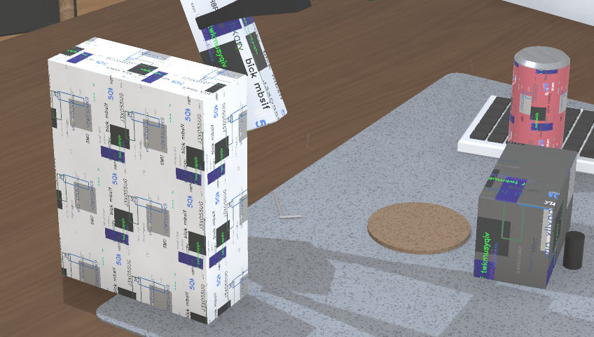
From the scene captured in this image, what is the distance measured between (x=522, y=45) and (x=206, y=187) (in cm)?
74.6

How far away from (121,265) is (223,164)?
0.463 feet

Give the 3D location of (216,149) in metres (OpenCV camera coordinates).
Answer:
(-0.064, -0.015, 1.210)

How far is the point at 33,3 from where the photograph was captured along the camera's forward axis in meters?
2.87

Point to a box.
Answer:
(525,214)

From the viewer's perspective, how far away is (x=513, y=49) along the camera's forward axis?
6.034 feet

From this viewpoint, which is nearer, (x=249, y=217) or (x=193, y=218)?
(x=193, y=218)

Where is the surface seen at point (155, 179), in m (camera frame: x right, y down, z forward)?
(-0.115, 0.009, 1.234)

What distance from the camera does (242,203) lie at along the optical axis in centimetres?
126.6

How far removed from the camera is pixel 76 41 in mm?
1849

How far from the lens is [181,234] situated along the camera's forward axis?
1242 millimetres

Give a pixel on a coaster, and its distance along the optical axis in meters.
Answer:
[418,228], 1.412 meters

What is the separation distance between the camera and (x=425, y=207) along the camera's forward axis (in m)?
1.45

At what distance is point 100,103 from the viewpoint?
1.24 metres

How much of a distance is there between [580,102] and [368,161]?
286 millimetres

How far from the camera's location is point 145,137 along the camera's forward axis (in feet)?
4.01

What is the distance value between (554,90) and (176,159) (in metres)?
0.41

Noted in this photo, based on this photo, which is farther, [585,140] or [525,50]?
[585,140]
